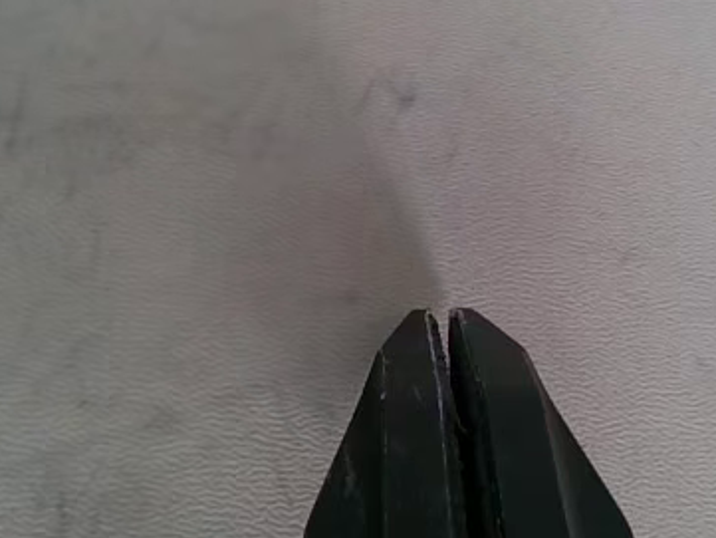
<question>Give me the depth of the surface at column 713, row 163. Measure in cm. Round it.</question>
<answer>12 centimeters.</answer>
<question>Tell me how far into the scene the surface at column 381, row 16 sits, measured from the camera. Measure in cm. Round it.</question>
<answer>12 centimeters.</answer>
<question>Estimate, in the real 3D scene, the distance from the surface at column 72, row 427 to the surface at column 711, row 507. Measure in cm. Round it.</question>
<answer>8 centimeters.</answer>
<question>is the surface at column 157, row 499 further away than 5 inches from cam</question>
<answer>No.</answer>
